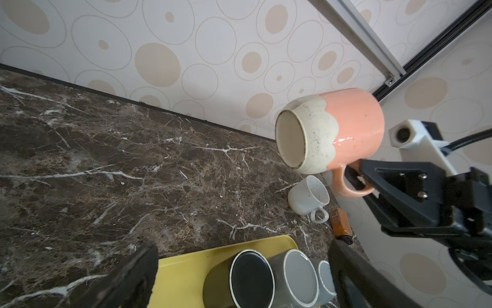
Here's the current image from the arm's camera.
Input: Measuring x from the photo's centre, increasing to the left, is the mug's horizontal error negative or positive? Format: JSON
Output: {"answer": "negative"}
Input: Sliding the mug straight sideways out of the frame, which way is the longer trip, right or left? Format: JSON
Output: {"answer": "left"}
